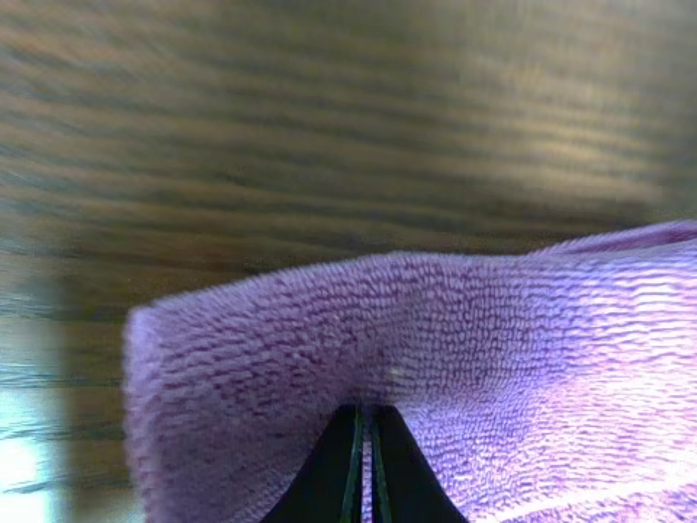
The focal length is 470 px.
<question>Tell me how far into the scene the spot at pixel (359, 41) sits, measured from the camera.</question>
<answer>10.6 cm</answer>
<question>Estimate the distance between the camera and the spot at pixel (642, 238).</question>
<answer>12.4 cm</answer>
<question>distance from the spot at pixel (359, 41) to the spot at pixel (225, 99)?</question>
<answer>3.3 cm</answer>
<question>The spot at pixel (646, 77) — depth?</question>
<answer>13.5 cm</answer>
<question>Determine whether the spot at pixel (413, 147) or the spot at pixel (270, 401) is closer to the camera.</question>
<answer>the spot at pixel (270, 401)</answer>
